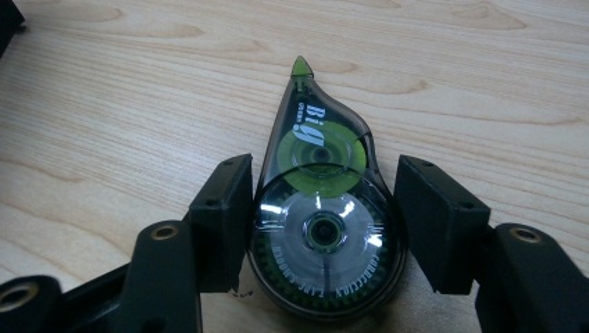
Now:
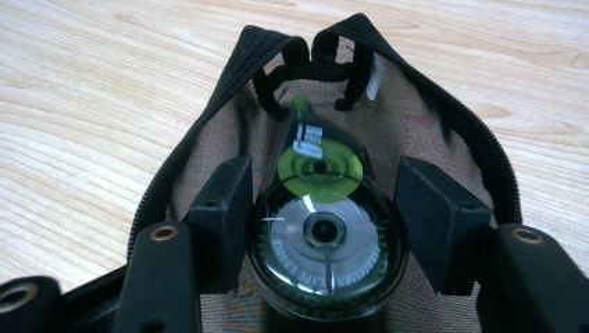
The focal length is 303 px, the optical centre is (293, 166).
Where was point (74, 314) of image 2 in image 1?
on the gripper
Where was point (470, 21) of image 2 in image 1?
out of view
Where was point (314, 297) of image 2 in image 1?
moved
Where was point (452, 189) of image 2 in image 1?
on the gripper
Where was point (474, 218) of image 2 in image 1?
on the gripper
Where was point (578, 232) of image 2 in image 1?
[204, 146]
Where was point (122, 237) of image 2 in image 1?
out of view
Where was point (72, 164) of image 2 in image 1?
out of view
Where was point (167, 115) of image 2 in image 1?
out of view
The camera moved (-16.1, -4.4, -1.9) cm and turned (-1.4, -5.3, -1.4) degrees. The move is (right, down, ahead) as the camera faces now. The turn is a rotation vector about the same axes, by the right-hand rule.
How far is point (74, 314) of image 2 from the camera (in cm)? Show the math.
Match in image 1: it moves with the camera, so can't triangulate
Depth by eye: about 5.9 cm
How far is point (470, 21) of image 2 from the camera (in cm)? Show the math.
Match in image 1: out of view, so can't triangulate
Depth by eye: about 22.2 cm
